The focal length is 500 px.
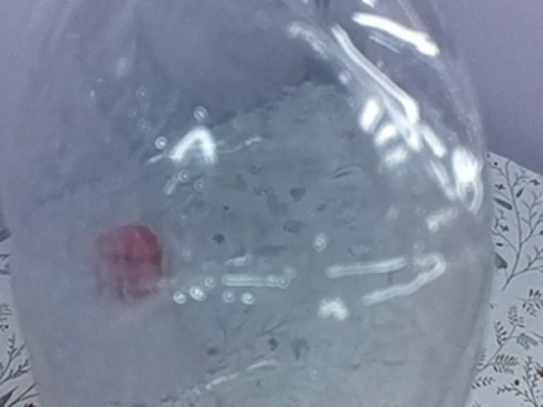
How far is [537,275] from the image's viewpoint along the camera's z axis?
50.2cm

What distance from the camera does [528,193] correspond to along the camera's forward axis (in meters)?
0.618

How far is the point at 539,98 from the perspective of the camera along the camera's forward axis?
66.1cm

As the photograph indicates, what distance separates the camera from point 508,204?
23.67 inches

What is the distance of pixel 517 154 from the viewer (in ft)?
2.386

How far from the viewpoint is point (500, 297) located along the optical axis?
1.577 feet

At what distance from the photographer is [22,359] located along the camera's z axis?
0.418m

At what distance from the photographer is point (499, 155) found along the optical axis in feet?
2.464

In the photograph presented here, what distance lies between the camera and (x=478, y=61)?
70.2 cm
